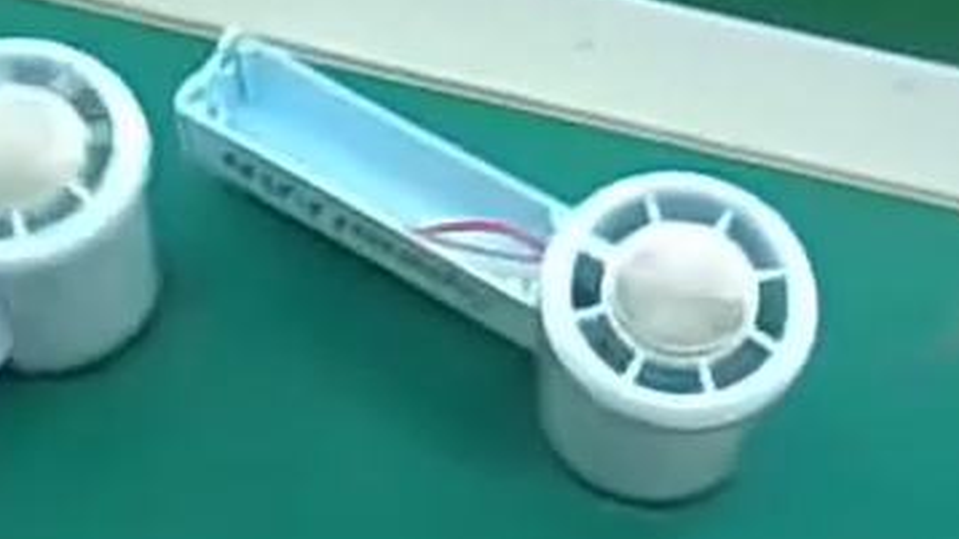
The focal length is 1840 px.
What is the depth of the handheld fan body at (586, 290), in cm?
41.5
